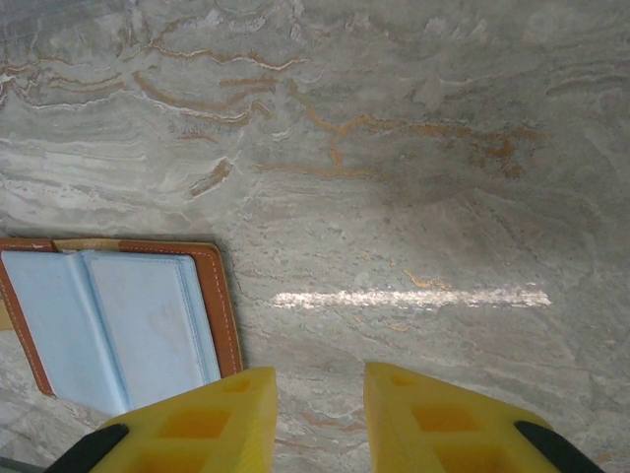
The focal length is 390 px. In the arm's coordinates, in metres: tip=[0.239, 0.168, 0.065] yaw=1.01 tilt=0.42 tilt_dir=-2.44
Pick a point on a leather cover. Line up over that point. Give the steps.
Leather cover: at (204, 253)
Where the gripper would land: (377, 291)
Error right in the image ~ -0.071 m
Error up in the image ~ 0.009 m
Image right, in the arm's axes = (cos(yaw), sin(yaw)) = (cos(1.01), sin(1.01)) = (0.532, 0.847)
Image up, in the arm's axes = (-sin(yaw), cos(yaw)) = (-0.847, 0.532)
Move = error right * image right + error up * image up = -0.071 * (0.532, 0.847) + 0.009 * (-0.847, 0.532) = (-0.045, -0.055) m
Target = tip + move = (0.239, 0.168) + (-0.045, -0.055) = (0.194, 0.113) m
Length of the move = sqrt((-0.045)**2 + (-0.055)**2) = 0.071 m
Already lined up (within 0.02 m)? 0.071 >= 0.02, so no
